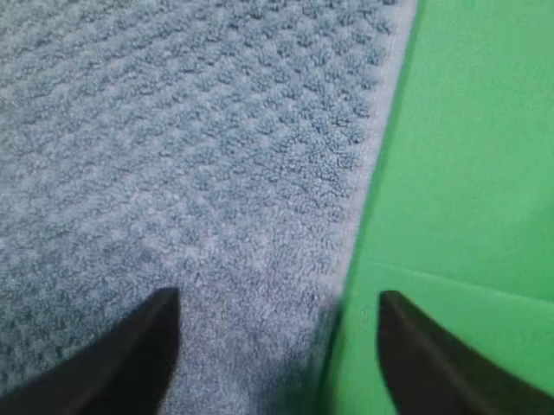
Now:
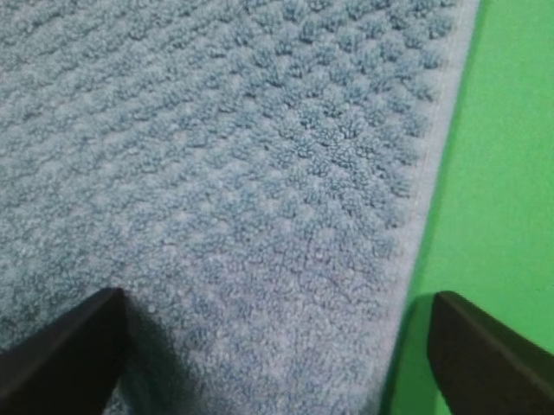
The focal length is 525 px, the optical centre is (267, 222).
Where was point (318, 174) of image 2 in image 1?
[292, 96]
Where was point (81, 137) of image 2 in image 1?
[88, 63]
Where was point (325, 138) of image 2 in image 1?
[298, 65]
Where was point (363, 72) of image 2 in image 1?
[330, 7]
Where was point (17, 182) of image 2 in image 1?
[33, 102]
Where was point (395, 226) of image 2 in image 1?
[356, 141]
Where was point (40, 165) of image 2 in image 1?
[52, 87]
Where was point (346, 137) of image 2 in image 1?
[316, 65]
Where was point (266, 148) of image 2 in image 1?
[247, 73]
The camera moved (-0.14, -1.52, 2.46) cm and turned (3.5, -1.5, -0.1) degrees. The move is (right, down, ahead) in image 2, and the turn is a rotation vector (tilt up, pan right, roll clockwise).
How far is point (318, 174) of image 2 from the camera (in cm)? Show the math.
In image 1: (292, 96)
Lens distortion: small
Corrected for the turn = (292, 96) rotated by (-3.5, 1.5, 0.1) degrees = (306, 129)
Parallax in y = 129 − 174 = -45 px
Pixels from centre = 129 − 222 = -93 px
Depth = (focal length × move down − pixels from centre × move ahead) / parallax = (525 × (-1.52) − (-93) × 2.46) / (-45) = (-798 − (-228.78)) / (-45) = -569.22 / (-45) = 12.6 cm
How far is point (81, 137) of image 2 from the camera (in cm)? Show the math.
In image 1: (88, 63)
Lens distortion: small
Corrected for the turn = (88, 63) rotated by (-3.5, 1.5, 0.1) degrees = (106, 98)
Parallax in y = 98 − 137 = -39 px
Pixels from centre = 98 − 222 = -124 px
Depth = (focal length × move down − pixels from centre × move ahead) / parallax = (525 × (-1.52) − (-124) × 2.46) / (-39) = (-798 − (-305.04)) / (-39) = -492.96 / (-39) = 12.6 cm
